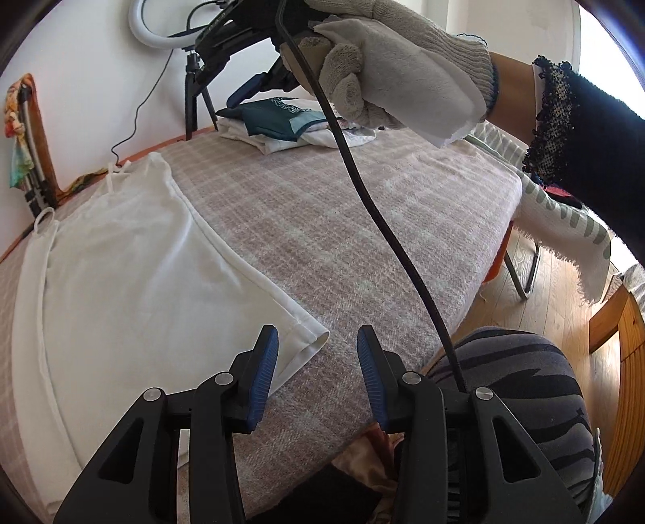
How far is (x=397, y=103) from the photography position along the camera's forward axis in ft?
0.36

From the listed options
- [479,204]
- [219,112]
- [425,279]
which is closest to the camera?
[425,279]

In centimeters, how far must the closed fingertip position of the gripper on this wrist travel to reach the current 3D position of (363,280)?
6.5

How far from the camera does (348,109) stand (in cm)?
12.6

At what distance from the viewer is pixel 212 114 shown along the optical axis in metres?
0.42

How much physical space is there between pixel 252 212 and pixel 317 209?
0.207ft

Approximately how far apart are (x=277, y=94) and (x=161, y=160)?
457 millimetres

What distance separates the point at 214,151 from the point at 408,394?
0.42m

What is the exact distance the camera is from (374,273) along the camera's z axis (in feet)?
0.61

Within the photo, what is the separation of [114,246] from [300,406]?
0.752 feet

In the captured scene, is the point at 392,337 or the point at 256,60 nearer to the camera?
the point at 392,337

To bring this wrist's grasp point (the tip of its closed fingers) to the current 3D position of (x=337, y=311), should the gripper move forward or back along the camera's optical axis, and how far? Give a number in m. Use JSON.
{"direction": "forward", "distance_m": 0.030}

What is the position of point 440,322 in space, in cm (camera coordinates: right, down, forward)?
(8.6, 3.9, 15.6)

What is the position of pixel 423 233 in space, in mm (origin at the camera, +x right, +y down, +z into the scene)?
(101, -32, 222)

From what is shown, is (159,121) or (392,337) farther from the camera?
(159,121)

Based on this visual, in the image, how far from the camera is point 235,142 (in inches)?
14.81

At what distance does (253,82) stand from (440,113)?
0.637 ft

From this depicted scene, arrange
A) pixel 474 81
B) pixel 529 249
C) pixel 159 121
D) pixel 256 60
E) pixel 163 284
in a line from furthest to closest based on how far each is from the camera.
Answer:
pixel 529 249
pixel 256 60
pixel 159 121
pixel 163 284
pixel 474 81

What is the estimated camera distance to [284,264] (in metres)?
0.19

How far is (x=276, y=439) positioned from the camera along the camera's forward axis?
10.5 cm

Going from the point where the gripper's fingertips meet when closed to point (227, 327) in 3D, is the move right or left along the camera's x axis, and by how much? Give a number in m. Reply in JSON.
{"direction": "left", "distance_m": 0.057}

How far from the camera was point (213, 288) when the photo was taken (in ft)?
0.55

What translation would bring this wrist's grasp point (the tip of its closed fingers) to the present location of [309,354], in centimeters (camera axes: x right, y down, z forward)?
(-0.5, 1.6, 0.8)

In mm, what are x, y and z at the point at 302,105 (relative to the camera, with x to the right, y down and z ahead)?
(-32, -328, 423)

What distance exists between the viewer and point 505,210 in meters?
0.29

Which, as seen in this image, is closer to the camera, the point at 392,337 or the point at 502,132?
the point at 392,337

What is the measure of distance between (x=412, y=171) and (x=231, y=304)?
0.30 metres
